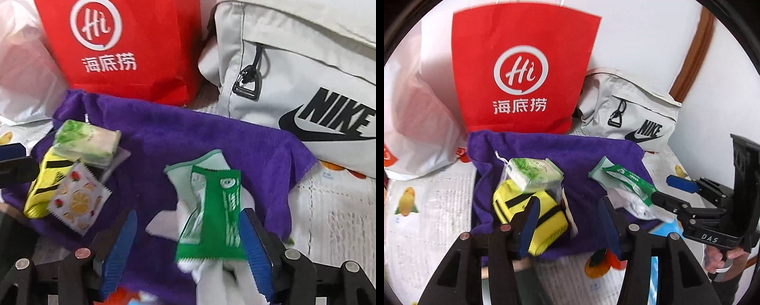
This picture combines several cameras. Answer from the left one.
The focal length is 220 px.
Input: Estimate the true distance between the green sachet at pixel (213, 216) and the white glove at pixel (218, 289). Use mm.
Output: Roughly 61 mm in a straight line.
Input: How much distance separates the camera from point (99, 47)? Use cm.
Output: Roughly 26.3 cm from the viewpoint.
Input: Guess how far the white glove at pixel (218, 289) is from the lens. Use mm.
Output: Roughly 119 mm from the viewpoint.
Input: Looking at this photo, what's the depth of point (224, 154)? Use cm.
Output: Around 25.7 cm.
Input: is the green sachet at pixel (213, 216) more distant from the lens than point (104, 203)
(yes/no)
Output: no
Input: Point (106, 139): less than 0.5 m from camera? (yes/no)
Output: yes
